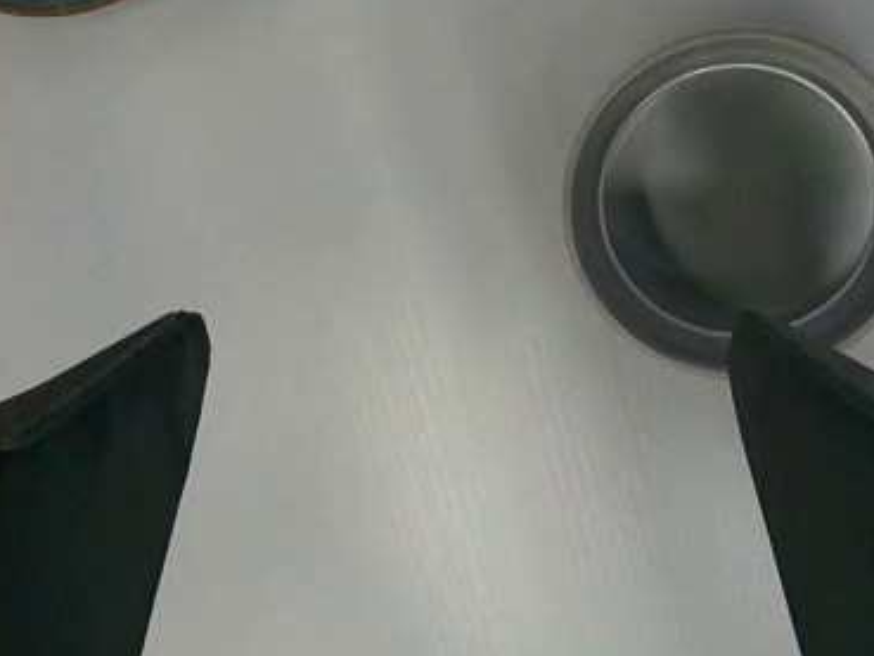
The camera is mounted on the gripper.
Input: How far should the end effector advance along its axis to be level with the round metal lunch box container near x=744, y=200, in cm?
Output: about 14.1 cm
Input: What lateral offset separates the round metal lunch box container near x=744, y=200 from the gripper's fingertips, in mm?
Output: right 101 mm
